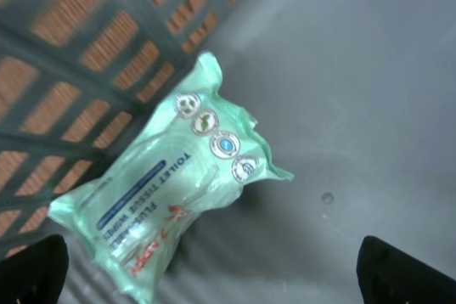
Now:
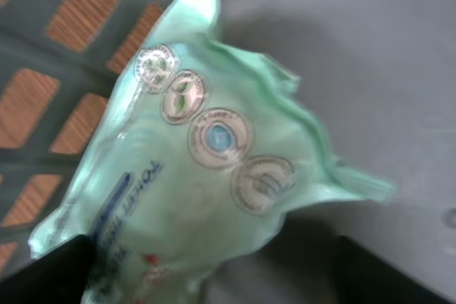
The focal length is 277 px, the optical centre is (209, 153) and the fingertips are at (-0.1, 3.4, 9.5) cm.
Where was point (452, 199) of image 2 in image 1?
[324, 187]
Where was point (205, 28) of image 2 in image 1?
[211, 86]
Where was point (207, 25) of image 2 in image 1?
[212, 84]
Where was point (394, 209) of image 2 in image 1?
[296, 190]
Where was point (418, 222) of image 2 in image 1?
[306, 198]
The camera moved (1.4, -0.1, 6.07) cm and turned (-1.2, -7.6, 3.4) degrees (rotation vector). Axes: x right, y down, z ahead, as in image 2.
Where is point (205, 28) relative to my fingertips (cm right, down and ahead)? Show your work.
Same point in image 1: (211, 86)
Lens distortion: small
Corrected for the turn = (211, 86) rotated by (1.2, 7.6, -3.4) degrees = (244, 78)
Shift in y = 78 − 28 = 50 px
Pixels from centre = 78 − 153 = -75 px
Depth = (focal length × move down − pixels from centre × move ahead) ÷ shift = (277 × (-0.1) − (-75) × 6.07) ÷ 50 = (-27.7 − (-455.25)) ÷ 50 = 427.55 ÷ 50 = 8.6 cm
Right of the camera = (x − centre x) × depth ÷ focal length = (205 − 209) × 8.6 ÷ 277 = -0.1 cm
Down from the camera = (y − centre y) × depth ÷ focal length = (28 − 153) × 8.6 ÷ 277 = -3.9 cm
From the fingertips = (right, down, depth) − fingertips = (-0.1, -3.9, 8.6) − (-0.1, 3.4, 9.5) = (0.0, -7.3, -0.9) cm
Is that point where the fingertips would close? no
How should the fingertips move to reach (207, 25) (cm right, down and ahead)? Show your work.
Same point in image 1: (212, 84)
Lens distortion: small
Corrected for the turn = (212, 84) rotated by (1.2, 7.6, -3.4) degrees = (245, 76)
Shift in y = 76 − 25 = 51 px
Pixels from centre = 76 − 153 = -77 px
Depth = (focal length × move down − pixels from centre × move ahead) ÷ shift = (277 × (-0.1) − (-77) × 6.07) ÷ 51 = (-27.7 − (-467.39)) ÷ 51 = 439.69 ÷ 51 = 8.6 cm
Right of the camera = (x − centre x) × depth ÷ focal length = (207 − 209) × 8.6 ÷ 277 = -0.1 cm
Down from the camera = (y − centre y) × depth ÷ focal length = (25 − 153) × 8.6 ÷ 277 = -4.0 cm
From the fingertips = (right, down, depth) − fingertips = (-0.1, -4.0, 8.6) − (-0.1, 3.4, 9.5) = (0.0, -7.4, -0.9) cm
Is that point where the fingertips would close? no
